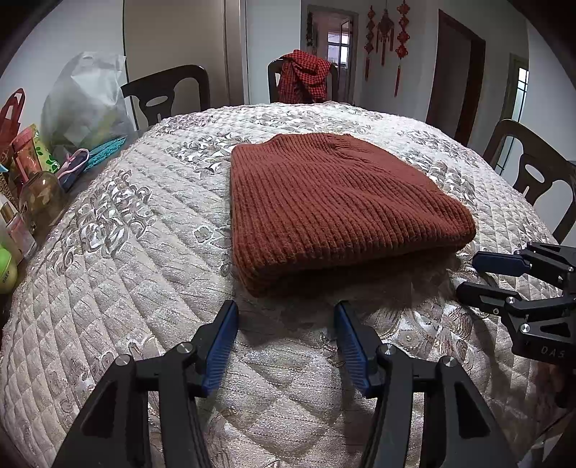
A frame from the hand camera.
<question>Tell me how far into the scene the rust-brown knitted sweater seen at (331, 205) sits, measured from the camera.</question>
<answer>around 130 millimeters</answer>
<question>How far back from the quilted tablecloth seen at (119, 252) is the red checked cloth seen at (306, 77) along the optical axis?</question>
<answer>around 765 millimeters</answer>
<question>What's the depth of the surface at (271, 202) in this frame?</question>
<answer>around 135 millimeters</answer>
